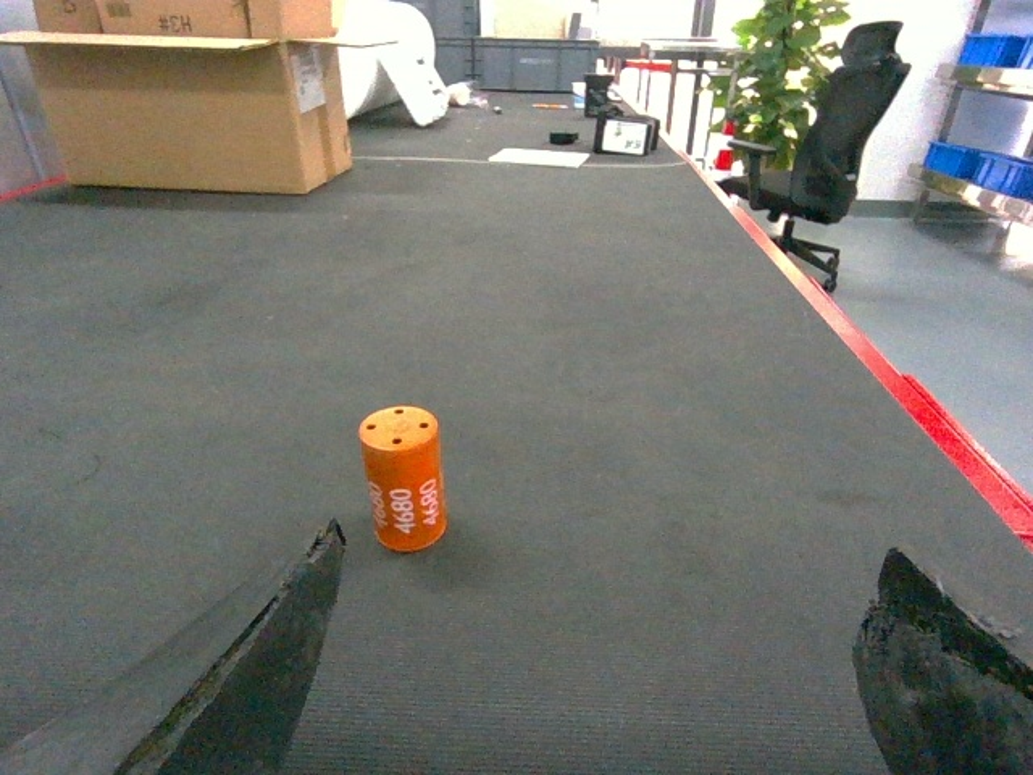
**How long do you think the orange cap seen at x=404, y=481 is (centimetres)? Tell me briefly.**
around 9.1 cm

**For a 2 cm opening, is the orange cap seen at x=404, y=481 narrow enough?**
no

**Checking: how far is the orange cap seen at x=404, y=481 from my camera right now (centimetres)? Tell me briefly.**
It's 37.3 cm away.

